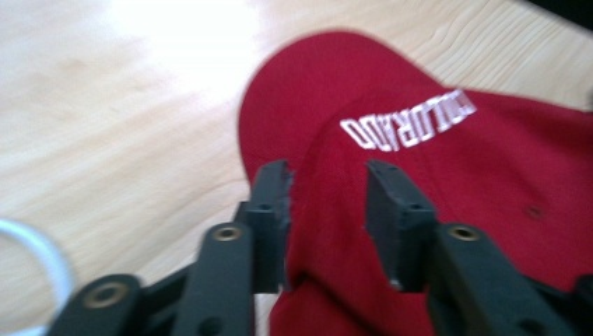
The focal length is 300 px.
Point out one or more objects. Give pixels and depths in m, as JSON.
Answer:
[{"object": "cap", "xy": [446, 175], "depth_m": 0.185}]

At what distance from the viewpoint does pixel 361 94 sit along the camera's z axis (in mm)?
214

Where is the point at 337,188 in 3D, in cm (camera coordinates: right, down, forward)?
(2.3, 1.1, 17.0)

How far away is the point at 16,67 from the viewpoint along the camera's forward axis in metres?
0.210

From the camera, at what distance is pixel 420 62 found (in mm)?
252

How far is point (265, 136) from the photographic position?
195 mm

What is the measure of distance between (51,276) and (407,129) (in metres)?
0.208

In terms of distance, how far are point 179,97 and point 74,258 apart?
0.114 m

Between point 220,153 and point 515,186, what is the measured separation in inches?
7.09

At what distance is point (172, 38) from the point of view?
241mm

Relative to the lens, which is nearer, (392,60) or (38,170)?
(38,170)

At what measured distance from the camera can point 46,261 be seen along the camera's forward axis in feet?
0.466

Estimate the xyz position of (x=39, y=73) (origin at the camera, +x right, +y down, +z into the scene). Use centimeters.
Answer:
(-17.9, -6.6, 20.9)

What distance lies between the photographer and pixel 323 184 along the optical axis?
171mm

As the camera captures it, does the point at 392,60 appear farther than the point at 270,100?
Yes

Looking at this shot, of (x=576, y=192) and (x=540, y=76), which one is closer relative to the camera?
(x=576, y=192)

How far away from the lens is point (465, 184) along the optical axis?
182mm

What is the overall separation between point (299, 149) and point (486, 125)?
125 mm
